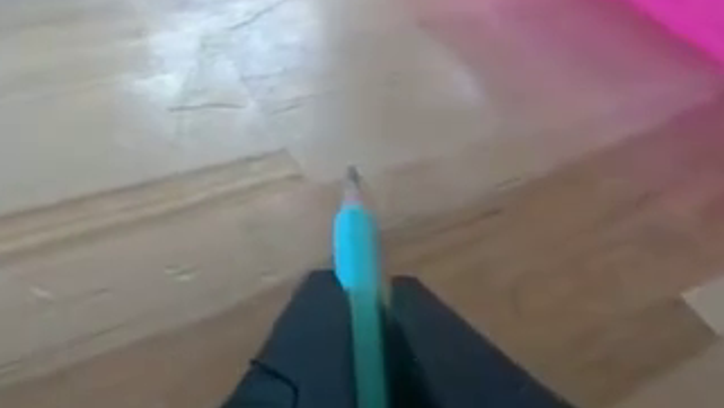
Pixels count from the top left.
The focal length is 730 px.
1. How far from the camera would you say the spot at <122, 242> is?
about 15.9 centimetres
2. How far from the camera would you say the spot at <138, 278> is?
about 15.4 centimetres
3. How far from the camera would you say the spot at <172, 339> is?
about 14.5 centimetres
